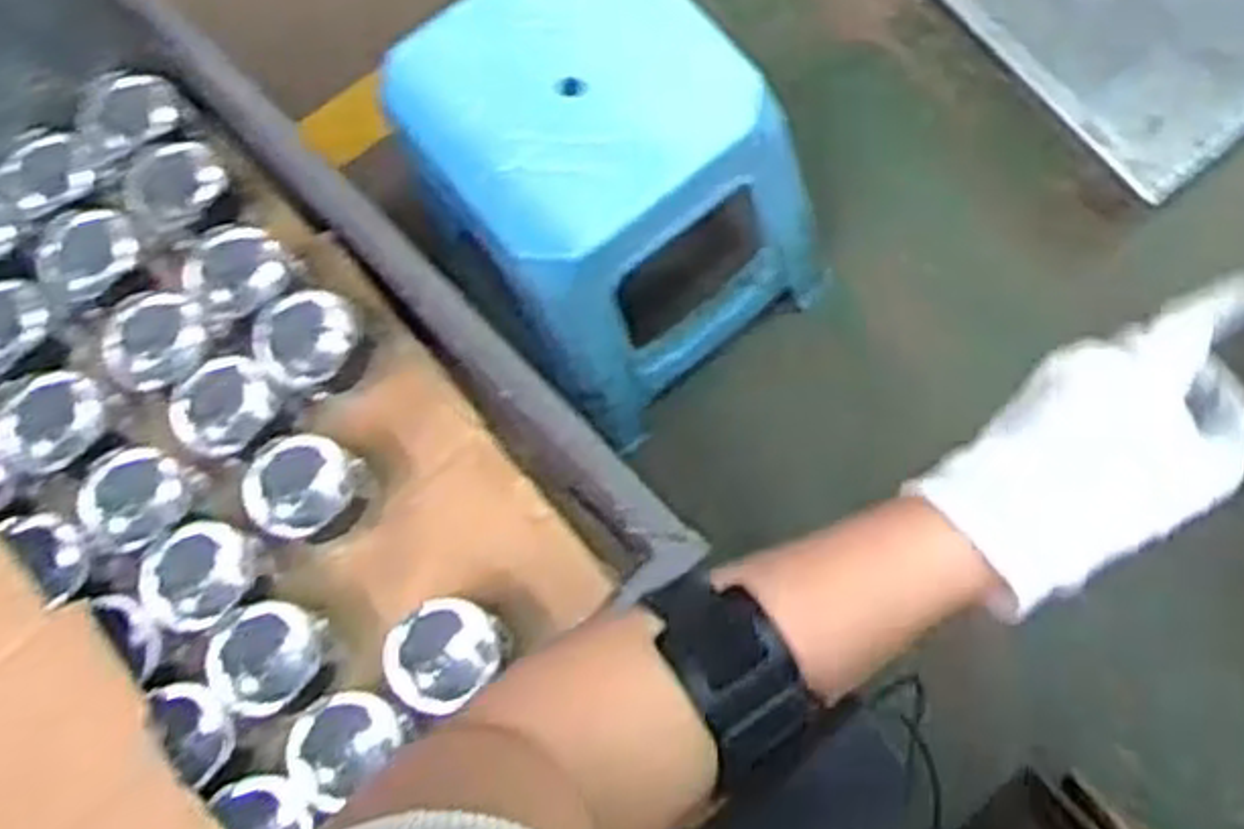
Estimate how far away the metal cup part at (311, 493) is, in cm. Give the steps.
Edge pixels: (240, 484), (367, 484)
Physical size ≈ 10.2 cm
Apparent size = 367 − 240 = 127 px
Focal length ≈ 1320 px
Depth = focal length × physical size / apparent size = 1320 × 10.2 / 127 = 106.0 cm
